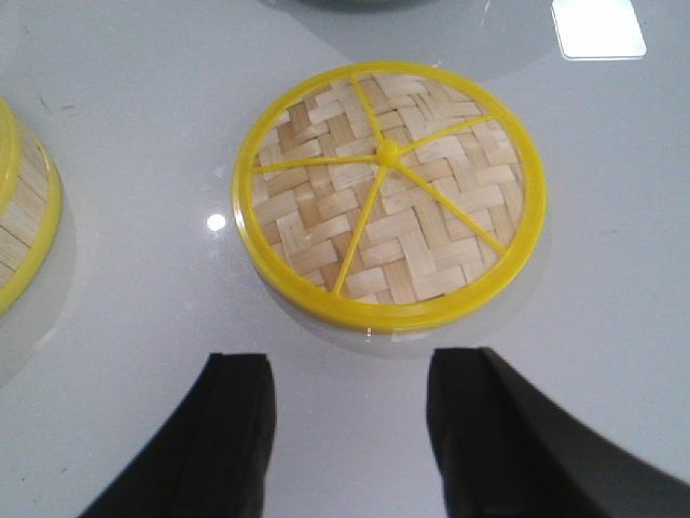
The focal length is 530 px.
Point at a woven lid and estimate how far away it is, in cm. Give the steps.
Location: (389, 196)
Opposite edges: (238, 226), (540, 166)
Apparent span = sqrt((540 - 238)^2 + (226 - 166)^2) = 308 px
True span ≈ 21.5 cm
Depth = focal length * true span / apparent span = 530 * 21.5 / 308 = 37.0 cm
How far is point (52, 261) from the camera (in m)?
0.372
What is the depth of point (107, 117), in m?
0.430
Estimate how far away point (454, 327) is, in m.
0.345
